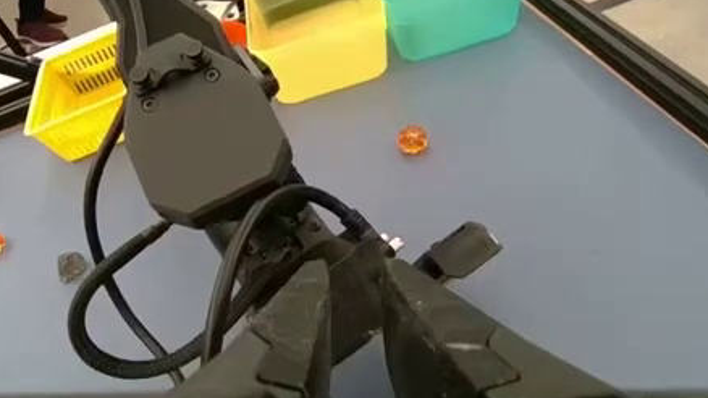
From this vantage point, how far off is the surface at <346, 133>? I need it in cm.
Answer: 46.3 cm
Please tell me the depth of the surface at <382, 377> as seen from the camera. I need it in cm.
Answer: 30.9 cm
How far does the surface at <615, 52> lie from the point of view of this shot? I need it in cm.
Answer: 43.8 cm
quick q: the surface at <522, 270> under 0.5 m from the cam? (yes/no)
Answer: yes
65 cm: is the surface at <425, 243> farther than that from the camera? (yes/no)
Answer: no
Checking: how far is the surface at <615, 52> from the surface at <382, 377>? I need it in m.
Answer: 0.316 m
